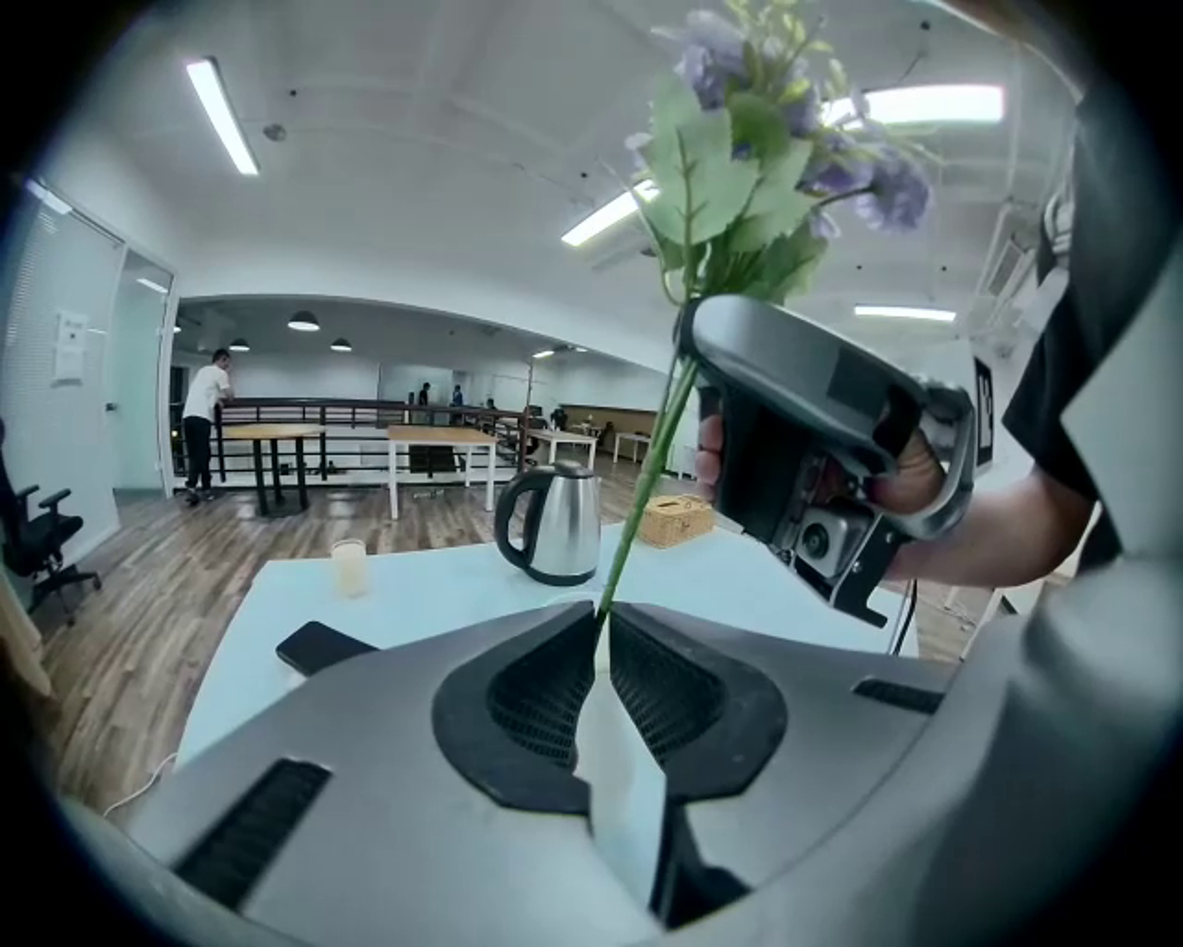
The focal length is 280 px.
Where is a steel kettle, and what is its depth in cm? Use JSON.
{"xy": [557, 524], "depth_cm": 48.2}
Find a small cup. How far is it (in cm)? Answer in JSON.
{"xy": [348, 565], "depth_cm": 32.8}
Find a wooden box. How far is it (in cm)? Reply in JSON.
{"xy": [675, 520], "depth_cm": 70.3}
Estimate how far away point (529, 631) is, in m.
0.079
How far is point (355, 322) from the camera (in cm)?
318.3
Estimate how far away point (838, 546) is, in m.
0.098
